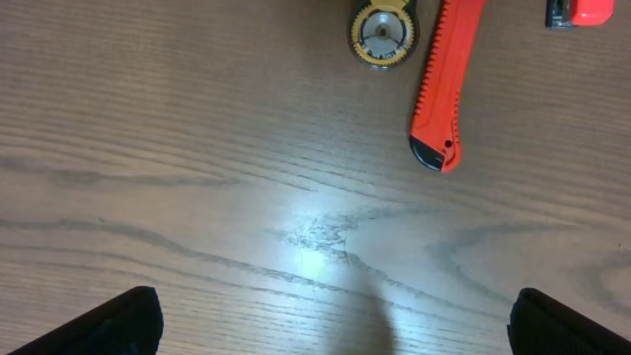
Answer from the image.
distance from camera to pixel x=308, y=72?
Somewhere near 10.5 inches.

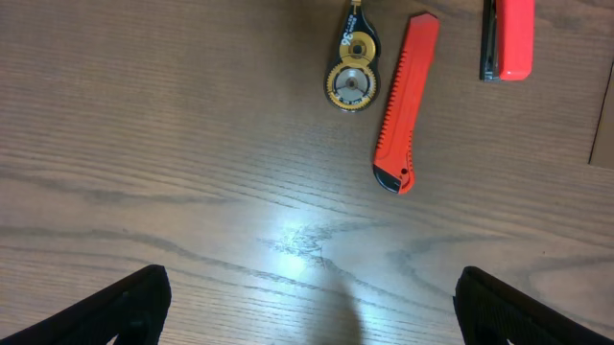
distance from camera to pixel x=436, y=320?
Somewhere near 11.8 inches.

